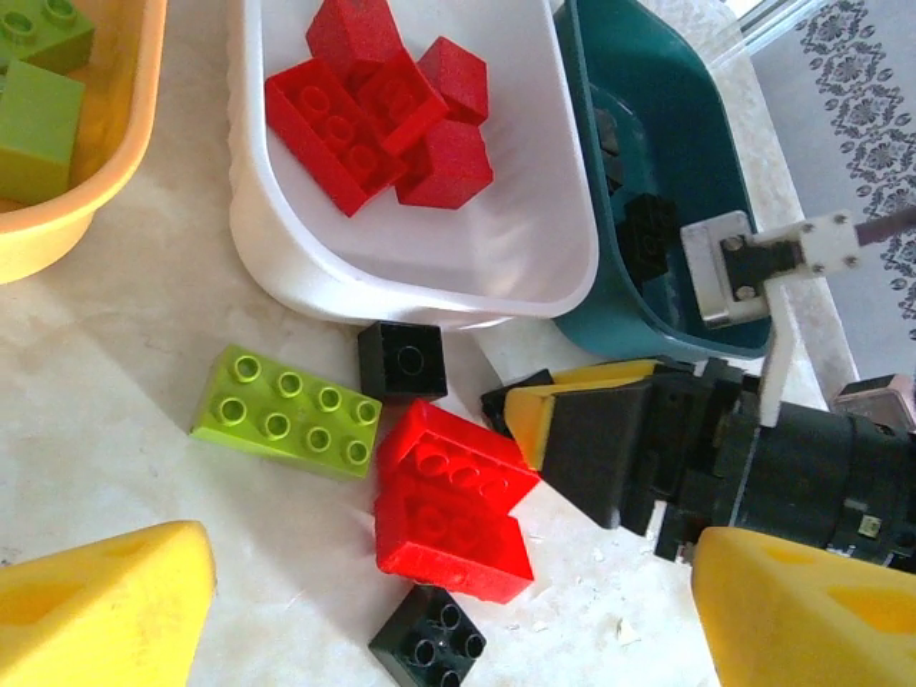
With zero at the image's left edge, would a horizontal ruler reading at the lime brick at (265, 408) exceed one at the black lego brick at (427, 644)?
No
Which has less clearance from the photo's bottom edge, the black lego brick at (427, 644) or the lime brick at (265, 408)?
The black lego brick
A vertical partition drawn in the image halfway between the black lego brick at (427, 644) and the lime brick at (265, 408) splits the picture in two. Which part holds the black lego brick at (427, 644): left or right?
Right
